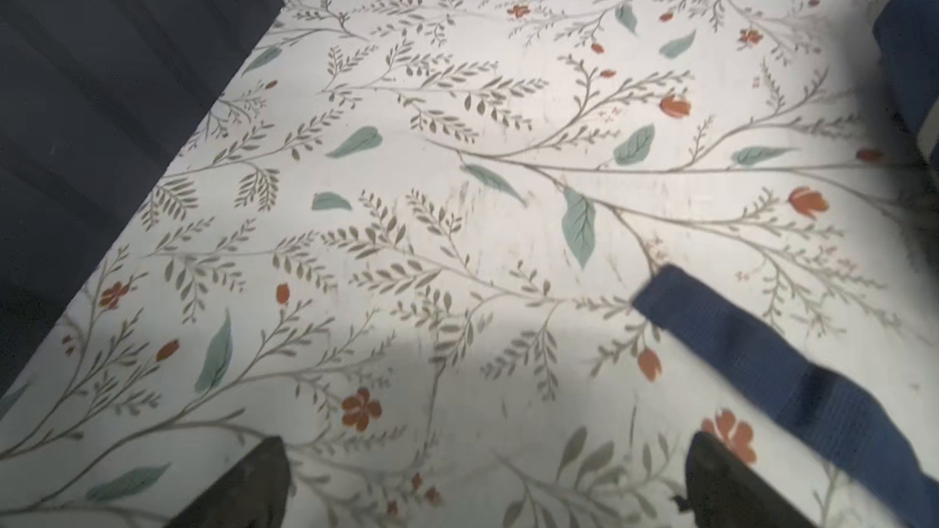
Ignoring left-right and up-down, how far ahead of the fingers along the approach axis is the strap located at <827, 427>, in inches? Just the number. 0.9
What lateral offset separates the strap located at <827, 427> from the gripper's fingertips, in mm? right: 107
